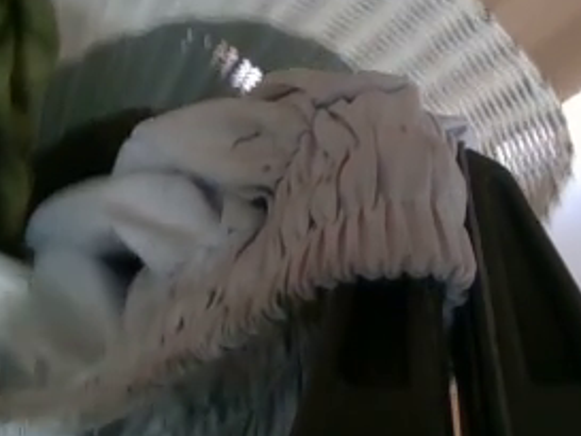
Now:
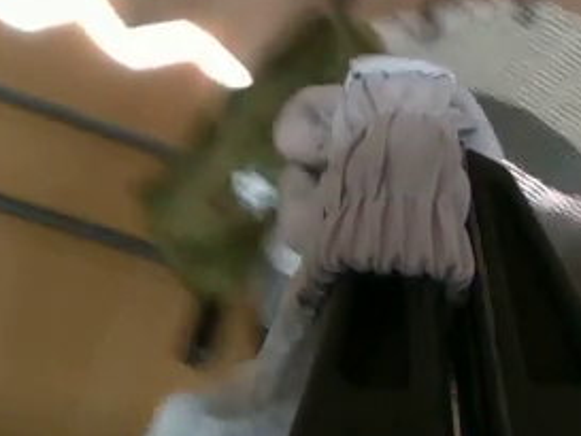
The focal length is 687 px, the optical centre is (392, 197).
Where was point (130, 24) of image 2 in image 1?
out of view
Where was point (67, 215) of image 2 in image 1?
out of view
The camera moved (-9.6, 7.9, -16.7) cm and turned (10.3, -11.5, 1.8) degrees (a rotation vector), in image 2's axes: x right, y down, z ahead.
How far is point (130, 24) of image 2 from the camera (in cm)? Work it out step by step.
Match in image 1: out of view, so can't triangulate
Estimated depth ≈ 98.7 cm
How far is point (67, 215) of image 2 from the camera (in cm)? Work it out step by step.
Match in image 1: out of view, so can't triangulate
Estimated depth ≈ 80.4 cm
